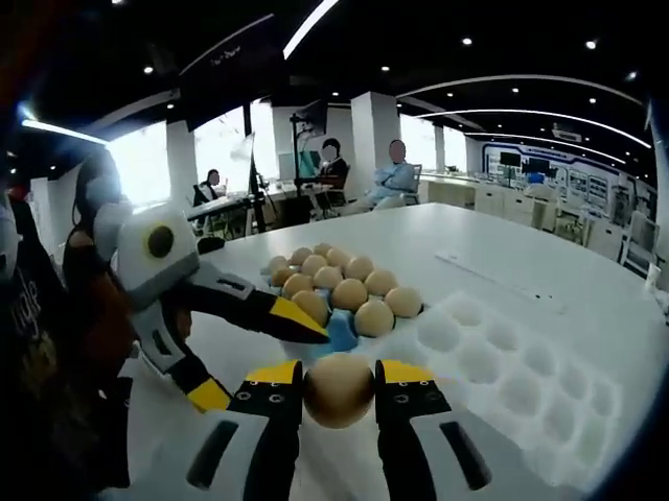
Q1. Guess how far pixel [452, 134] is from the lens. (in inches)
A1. It's roughly 227.4 inches from the lens.

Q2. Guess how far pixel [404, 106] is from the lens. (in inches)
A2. It's roughly 185.9 inches from the lens.

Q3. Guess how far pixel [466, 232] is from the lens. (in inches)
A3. It's roughly 23.4 inches from the lens.

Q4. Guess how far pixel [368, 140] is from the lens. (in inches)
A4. It's roughly 155.8 inches from the lens.

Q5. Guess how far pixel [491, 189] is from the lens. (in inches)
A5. It's roughly 81.6 inches from the lens.

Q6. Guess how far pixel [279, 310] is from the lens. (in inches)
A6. It's roughly 6.2 inches from the lens.

